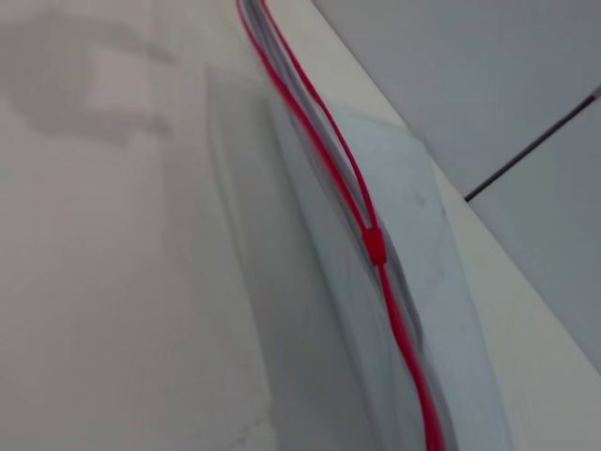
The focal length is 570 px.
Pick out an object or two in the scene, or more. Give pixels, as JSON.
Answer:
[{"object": "slider", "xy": [374, 246]}]

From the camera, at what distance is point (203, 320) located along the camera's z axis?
269mm

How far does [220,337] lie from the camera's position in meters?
0.268
